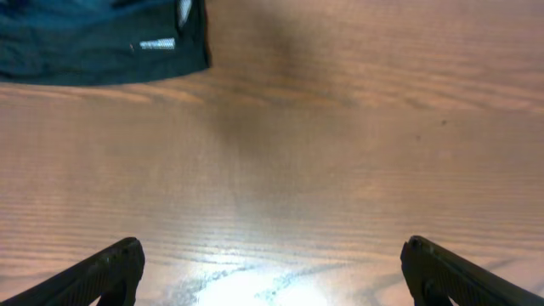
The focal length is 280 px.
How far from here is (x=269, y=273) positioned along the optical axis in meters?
0.303

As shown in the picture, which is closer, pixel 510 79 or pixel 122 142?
pixel 122 142

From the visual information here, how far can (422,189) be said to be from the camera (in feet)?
1.064

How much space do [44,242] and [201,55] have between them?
261 millimetres

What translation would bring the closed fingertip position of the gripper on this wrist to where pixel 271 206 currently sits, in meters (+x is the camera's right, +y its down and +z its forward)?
(-0.002, 0.026, 0.216)

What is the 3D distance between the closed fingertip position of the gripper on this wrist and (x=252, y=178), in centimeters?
21.9

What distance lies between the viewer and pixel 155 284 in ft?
0.962

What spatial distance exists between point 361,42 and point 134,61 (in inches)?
10.56

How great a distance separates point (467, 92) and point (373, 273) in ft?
0.823

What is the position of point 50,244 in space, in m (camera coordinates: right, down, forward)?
(-0.237, 0.097, 0.290)

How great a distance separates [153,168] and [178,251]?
9.5 cm

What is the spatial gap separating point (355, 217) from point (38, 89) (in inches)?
15.24

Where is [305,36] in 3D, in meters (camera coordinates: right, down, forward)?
(0.039, -0.143, 0.337)

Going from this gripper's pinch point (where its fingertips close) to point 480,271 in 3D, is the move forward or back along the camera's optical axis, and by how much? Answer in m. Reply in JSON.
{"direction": "back", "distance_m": 0.025}

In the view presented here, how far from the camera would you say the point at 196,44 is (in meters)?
0.299

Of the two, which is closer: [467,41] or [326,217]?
[326,217]

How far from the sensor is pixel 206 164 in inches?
12.27

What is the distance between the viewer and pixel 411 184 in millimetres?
324

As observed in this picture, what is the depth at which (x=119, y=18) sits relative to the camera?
27.2cm

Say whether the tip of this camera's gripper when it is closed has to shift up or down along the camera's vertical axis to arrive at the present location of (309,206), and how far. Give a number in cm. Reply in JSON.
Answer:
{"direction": "down", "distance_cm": 2.7}

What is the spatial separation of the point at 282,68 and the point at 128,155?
0.665ft

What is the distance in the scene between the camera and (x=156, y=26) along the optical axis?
0.280m

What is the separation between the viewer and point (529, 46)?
0.355 metres

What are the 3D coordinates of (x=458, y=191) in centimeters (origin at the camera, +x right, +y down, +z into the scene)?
(22.1, 4.6, 32.7)
